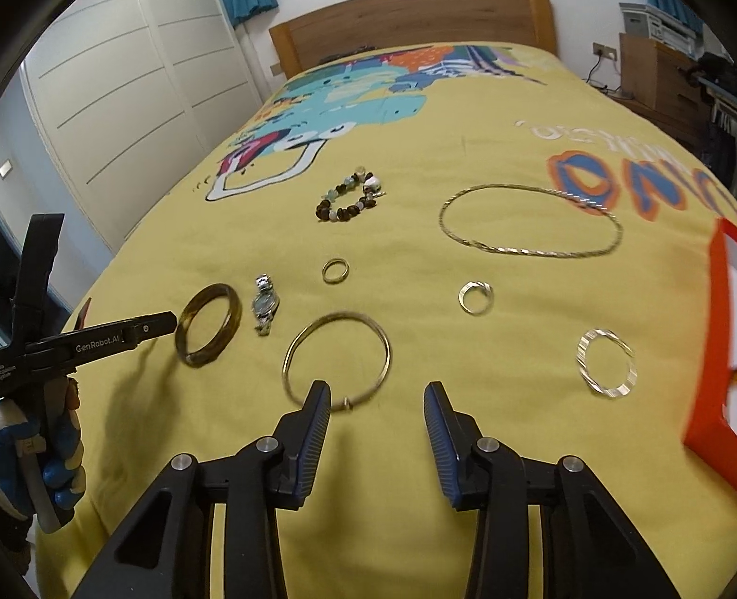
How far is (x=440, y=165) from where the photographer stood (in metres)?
0.268

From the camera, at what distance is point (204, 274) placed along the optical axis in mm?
271

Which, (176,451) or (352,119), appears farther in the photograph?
(352,119)

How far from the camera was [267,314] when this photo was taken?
0.675ft

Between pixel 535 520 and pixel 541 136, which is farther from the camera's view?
pixel 541 136

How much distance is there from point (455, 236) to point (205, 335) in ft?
0.689

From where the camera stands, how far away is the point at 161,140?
927mm

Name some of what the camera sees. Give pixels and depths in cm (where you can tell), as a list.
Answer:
- silver ring (475, 298)
- red-orange tray (706, 370)
- silver hoop (606, 368)
- gold ring (335, 271)
- silver watch (265, 305): 21.2 cm
- bead bracelet (350, 199)

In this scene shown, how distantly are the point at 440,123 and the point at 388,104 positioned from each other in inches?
9.06

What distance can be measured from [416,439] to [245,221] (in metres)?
0.294

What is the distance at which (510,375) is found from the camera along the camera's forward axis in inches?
5.12

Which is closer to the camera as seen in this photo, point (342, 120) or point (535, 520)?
point (535, 520)

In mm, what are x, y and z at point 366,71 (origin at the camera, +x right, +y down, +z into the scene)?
(-16, -951, 945)

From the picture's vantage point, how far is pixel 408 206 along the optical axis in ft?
0.773

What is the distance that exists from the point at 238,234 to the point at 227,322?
0.128 m

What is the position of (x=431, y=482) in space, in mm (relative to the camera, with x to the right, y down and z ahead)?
(27, 81, 110)

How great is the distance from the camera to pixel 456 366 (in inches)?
5.60

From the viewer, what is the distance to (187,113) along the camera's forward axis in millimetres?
1023
